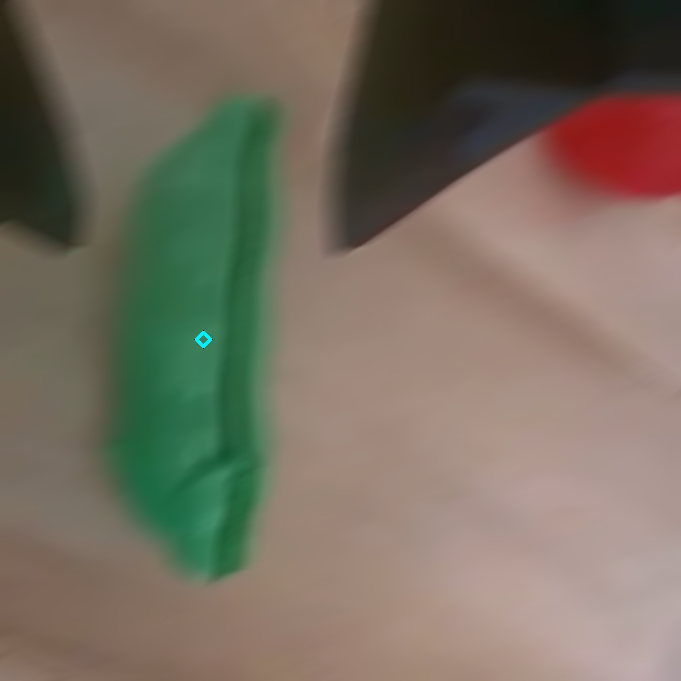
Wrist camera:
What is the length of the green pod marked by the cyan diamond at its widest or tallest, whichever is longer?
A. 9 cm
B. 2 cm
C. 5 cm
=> A. 9 cm
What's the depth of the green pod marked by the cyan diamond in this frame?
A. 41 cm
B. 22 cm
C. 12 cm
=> C. 12 cm
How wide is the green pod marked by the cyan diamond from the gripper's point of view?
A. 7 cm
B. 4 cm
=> B. 4 cm
